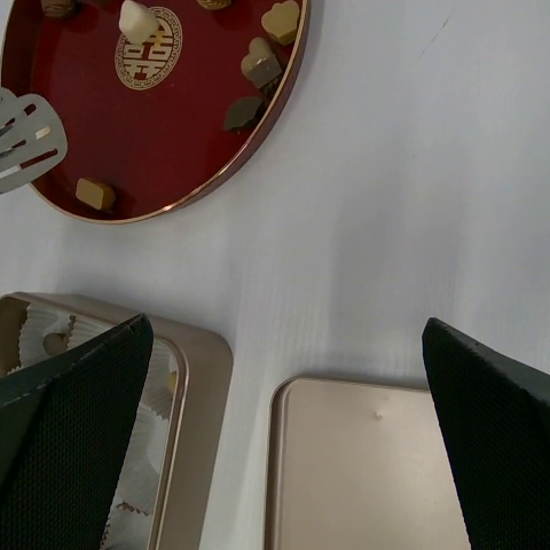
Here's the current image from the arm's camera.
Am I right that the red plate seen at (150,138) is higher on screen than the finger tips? Yes.
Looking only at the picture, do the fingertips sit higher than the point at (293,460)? Yes.
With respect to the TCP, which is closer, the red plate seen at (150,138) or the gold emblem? The nearer one: the red plate.
